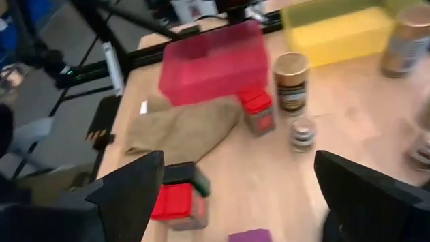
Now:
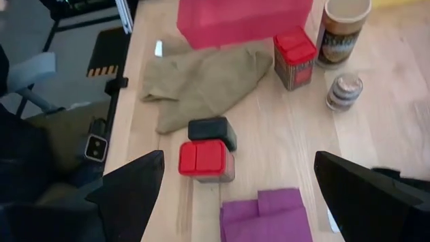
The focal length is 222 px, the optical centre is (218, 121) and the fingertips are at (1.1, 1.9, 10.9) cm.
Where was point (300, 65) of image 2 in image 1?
[260, 113]
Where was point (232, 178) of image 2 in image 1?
[204, 224]
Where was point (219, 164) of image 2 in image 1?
[186, 205]
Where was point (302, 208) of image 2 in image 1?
out of view
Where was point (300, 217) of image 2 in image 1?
out of view
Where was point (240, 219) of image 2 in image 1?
out of view
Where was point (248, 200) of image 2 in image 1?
out of view
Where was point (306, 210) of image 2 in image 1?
out of view
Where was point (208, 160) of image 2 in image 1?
[177, 203]
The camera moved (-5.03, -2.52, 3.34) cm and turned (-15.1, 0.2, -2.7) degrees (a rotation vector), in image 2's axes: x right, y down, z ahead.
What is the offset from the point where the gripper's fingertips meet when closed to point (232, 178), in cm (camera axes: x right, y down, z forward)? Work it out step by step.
In image 1: (204, 224)
Lens distortion: small
With the camera's turn undone = (204, 224) rotated by (15.1, -0.2, 2.7) degrees = (201, 159)
Disparity in x = 201 − 232 = -31 px
Pixels from centre = 201 − 218 = -17 px
Depth = (focal length × move right − pixels from centre × move ahead) ÷ disparity = (222 × (-5.03) − (-17) × 3.34) ÷ (-31) = (-1116.66 − (-56.78)) ÷ (-31) = -1059.88 ÷ (-31) = 34.2 cm
Right of the camera ≈ 2.0 cm
Down from the camera ≈ 8.9 cm
From the fingertips = (right, down, depth) − fingertips = (2.0, 8.9, 34.2) − (1.1, 1.9, 10.9) = (0.9, 7.0, 23.3) cm
If I closed now, would that point be between the fingertips? no
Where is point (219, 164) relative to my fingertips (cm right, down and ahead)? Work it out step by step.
In image 1: (186, 205)
Lens distortion: small
With the camera's turn undone = (186, 205) rotated by (15.1, -0.2, 2.7) degrees = (185, 141)
Disparity in x = 185 − 219 = -34 px
Pixels from centre = 185 − 218 = -33 px
Depth = (focal length × move right − pixels from centre × move ahead) ÷ disparity = (222 × (-5.03) − (-33) × 3.34) ÷ (-34) = (-1116.66 − (-110.22)) ÷ (-34) = -1006.44 ÷ (-34) = 29.6 cm
Right of the camera = (x − centre x) × depth ÷ focal length = (219 − 218) × 29.6 ÷ 222 = 0.1 cm
Down from the camera = (y − centre y) × depth ÷ focal length = (164 − 121) × 29.6 ÷ 222 = 5.7 cm
From the fingertips = (right, down, depth) − fingertips = (0.1, 5.7, 29.6) − (1.1, 1.9, 10.9) = (-1.0, 3.8, 18.7) cm
If I closed now, would that point be between the fingertips? no
